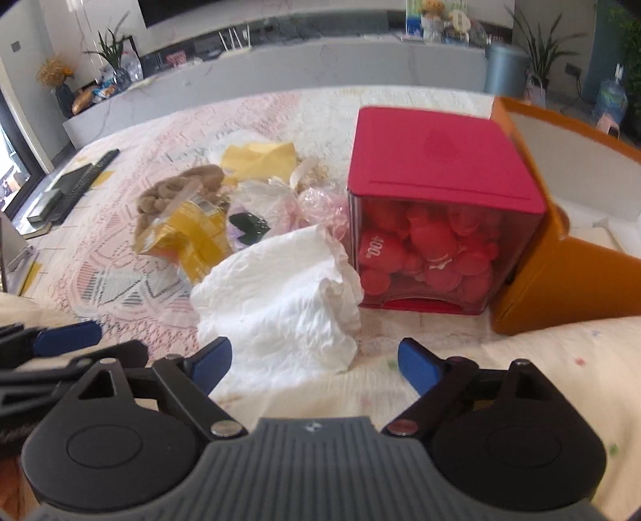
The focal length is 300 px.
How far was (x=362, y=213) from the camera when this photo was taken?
172 millimetres

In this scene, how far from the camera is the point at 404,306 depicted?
9.52 inches

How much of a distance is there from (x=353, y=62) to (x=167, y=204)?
5.482 feet

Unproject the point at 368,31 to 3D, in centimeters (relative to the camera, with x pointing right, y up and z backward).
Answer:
(33.0, 156.8, -146.7)

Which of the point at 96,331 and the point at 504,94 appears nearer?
the point at 96,331

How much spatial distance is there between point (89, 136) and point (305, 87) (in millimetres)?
1896

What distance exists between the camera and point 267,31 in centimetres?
148.0

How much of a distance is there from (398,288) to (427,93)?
0.505 metres

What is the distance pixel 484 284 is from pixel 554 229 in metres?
0.078

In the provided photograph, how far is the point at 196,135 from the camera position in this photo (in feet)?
1.633

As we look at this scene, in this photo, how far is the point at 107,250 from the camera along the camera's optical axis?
34.0cm

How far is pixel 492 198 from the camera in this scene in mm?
143

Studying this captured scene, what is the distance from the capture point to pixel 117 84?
1.557 meters

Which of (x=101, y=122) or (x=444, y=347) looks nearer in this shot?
(x=444, y=347)

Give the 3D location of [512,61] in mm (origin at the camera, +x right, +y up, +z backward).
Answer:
(1049, 1138, -1056)

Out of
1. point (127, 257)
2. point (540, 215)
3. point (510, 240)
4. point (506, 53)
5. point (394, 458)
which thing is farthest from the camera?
point (506, 53)

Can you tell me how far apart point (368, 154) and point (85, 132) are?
2819 millimetres

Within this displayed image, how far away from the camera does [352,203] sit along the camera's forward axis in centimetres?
16.6

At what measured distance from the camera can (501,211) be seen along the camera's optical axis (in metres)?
0.144

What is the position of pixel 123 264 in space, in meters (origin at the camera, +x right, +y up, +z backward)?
(-0.239, 0.011, -0.319)

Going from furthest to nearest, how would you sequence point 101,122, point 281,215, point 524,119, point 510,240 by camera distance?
point 101,122 → point 524,119 → point 281,215 → point 510,240

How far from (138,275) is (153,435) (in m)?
0.309

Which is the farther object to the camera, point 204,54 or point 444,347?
point 204,54
